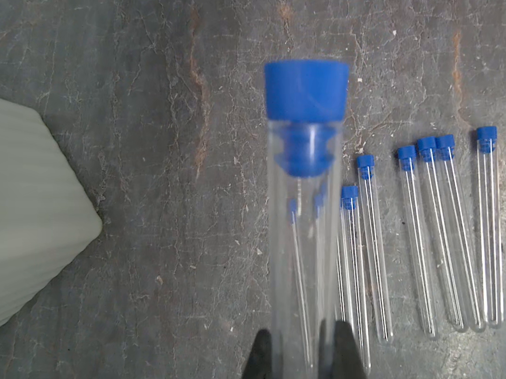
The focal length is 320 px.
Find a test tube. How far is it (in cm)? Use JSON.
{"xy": [405, 152], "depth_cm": 28.3}
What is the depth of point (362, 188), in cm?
29.9
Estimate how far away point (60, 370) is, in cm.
34.7
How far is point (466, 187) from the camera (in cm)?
28.4
